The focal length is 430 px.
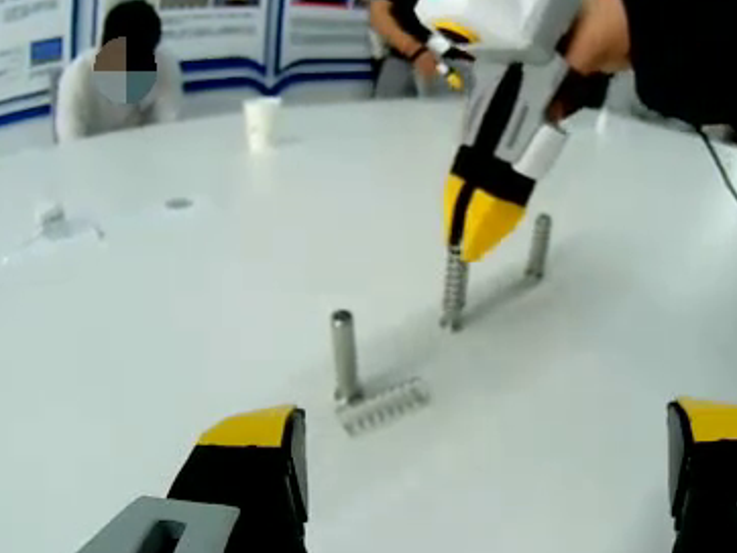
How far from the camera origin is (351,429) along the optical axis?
0.229 m

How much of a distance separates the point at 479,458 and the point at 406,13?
61.52 inches

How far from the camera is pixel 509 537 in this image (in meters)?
0.166

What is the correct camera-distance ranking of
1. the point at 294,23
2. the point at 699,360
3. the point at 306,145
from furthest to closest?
the point at 294,23
the point at 306,145
the point at 699,360

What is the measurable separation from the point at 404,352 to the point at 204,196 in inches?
14.41

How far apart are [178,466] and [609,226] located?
50.2cm

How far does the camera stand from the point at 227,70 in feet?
6.621

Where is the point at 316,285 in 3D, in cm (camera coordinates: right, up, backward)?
(-4.3, -0.8, -35.5)

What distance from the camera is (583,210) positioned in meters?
0.507

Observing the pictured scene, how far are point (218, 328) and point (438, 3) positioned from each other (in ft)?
0.844

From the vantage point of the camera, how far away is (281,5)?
6.503 feet

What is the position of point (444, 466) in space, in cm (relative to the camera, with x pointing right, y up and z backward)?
(3.4, -9.9, -20.6)

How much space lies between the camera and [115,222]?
1.474 ft

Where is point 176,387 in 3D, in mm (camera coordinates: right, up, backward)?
(-125, -72, -251)

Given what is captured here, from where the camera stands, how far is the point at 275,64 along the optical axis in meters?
2.154

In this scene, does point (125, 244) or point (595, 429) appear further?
point (125, 244)

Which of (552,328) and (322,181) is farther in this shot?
(322,181)

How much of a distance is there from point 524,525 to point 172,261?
35.4 cm

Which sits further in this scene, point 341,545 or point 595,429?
point 595,429

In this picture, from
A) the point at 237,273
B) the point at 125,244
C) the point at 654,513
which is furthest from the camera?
the point at 125,244

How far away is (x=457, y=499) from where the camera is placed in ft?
0.618

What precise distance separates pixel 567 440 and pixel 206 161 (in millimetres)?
640

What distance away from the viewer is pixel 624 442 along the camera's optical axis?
202 mm
